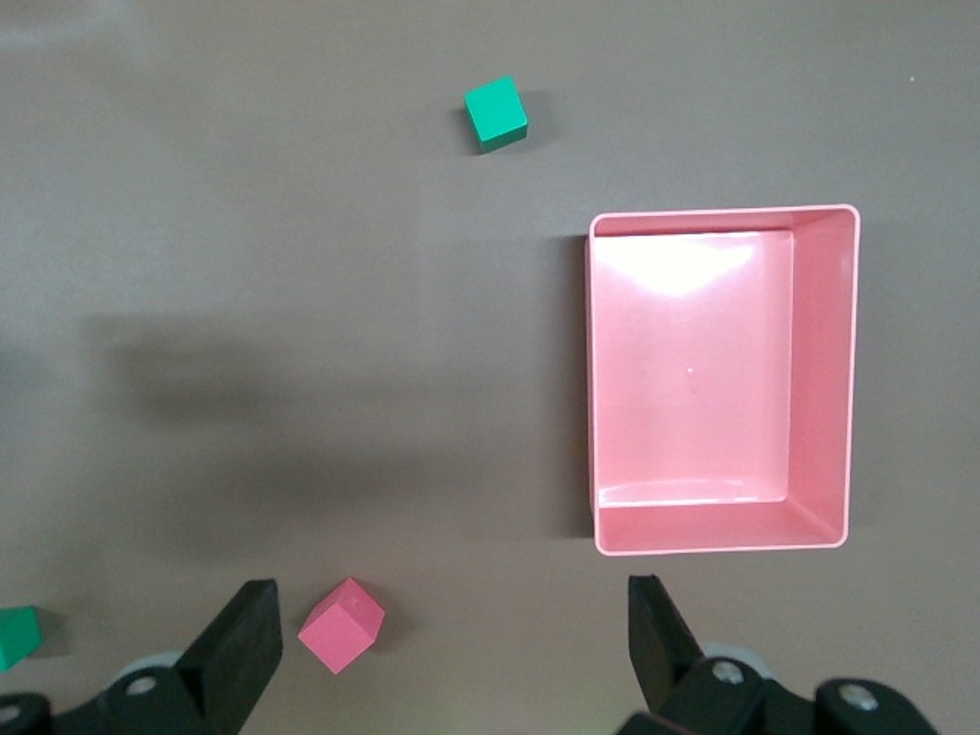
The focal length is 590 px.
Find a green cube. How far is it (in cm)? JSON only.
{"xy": [495, 107], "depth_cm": 56.7}
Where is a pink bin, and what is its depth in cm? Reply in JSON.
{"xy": [723, 310], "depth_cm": 63.5}
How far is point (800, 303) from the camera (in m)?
0.62
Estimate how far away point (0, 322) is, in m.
0.66
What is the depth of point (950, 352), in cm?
63.5
